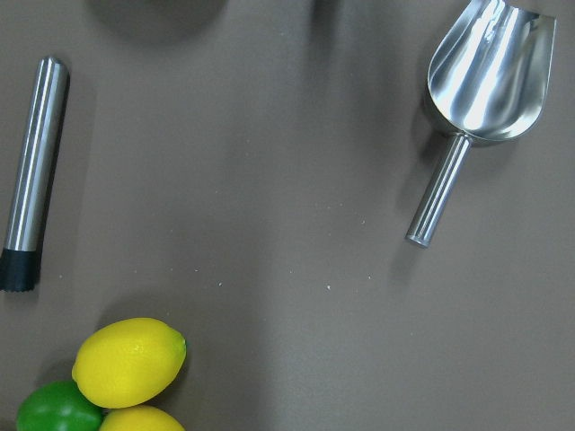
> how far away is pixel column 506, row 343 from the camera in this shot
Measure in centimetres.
~36.6 centimetres
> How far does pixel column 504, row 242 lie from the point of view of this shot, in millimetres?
~368 millimetres
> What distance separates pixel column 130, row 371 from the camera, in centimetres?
~31.6 centimetres
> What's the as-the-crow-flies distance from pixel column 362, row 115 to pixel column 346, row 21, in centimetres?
~8.7 centimetres
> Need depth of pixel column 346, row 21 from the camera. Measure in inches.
~14.8 inches
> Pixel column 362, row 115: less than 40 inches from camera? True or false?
true
